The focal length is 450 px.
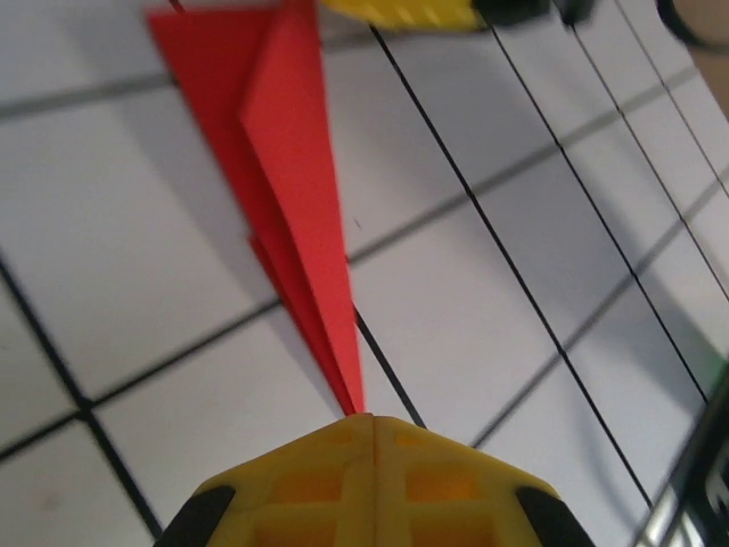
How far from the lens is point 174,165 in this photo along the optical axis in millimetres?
172

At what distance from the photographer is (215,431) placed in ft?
0.505

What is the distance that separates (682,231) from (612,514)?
0.232 meters

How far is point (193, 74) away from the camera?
18.2 cm

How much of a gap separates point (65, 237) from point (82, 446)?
6.7cm

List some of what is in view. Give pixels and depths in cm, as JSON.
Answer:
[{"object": "paper", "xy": [299, 171], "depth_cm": 18.9}]

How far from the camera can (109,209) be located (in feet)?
0.515

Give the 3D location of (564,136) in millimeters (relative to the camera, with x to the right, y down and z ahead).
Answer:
(138, -95, 305)

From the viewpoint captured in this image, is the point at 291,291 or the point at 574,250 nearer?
the point at 291,291

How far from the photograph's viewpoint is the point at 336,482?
0.070 metres

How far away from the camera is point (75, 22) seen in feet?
0.553

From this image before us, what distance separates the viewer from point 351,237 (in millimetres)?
201

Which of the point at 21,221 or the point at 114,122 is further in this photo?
the point at 114,122

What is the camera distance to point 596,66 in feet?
1.162

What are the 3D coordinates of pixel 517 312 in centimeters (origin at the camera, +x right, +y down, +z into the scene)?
(8.2, 1.9, 23.8)

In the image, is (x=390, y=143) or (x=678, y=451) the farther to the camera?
(x=678, y=451)

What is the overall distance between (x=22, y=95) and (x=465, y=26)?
6.27 inches

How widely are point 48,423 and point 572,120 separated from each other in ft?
1.116
